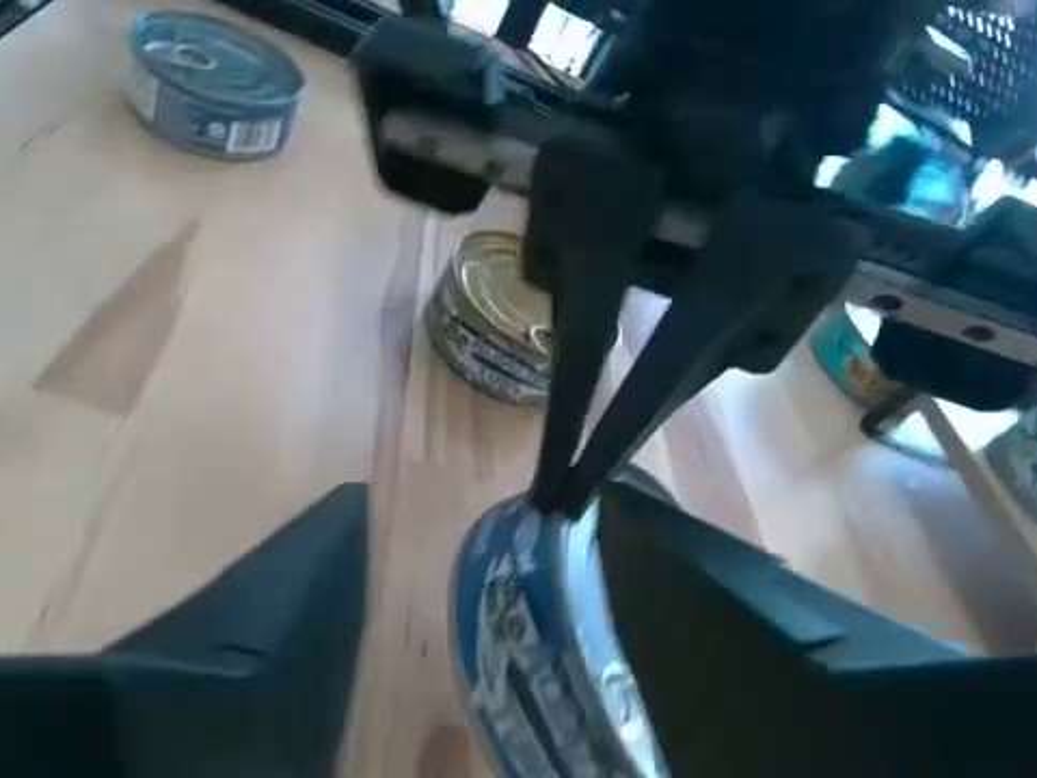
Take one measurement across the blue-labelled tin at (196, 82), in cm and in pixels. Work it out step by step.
True span ~ 7.6 cm
Opposite edges: (131, 65), (294, 108)
Span in the image = sqrt((294 - 131)**2 + (108 - 65)**2) = 169 px
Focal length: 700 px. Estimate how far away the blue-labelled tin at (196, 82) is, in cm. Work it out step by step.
Distance from the camera = focal length * true span / span in the image = 700 * 7.6 / 169 = 31.5 cm
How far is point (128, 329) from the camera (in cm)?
25.3
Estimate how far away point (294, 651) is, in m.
0.066
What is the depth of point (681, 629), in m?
0.078
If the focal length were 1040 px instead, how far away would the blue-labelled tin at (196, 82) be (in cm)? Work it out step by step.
Distance from the camera = focal length * true span / span in the image = 1040 * 7.6 / 169 = 46.8 cm
